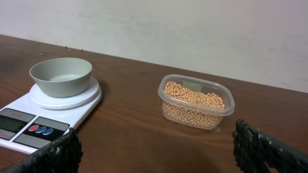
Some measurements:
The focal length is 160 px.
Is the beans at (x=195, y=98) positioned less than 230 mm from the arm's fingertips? Nope.
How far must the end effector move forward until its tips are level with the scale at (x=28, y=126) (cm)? 14.8 cm.
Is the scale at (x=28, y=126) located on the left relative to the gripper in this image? Yep.
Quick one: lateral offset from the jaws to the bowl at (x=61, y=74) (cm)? 22.7 cm to the left.
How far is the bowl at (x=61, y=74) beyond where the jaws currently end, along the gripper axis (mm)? 287 mm.
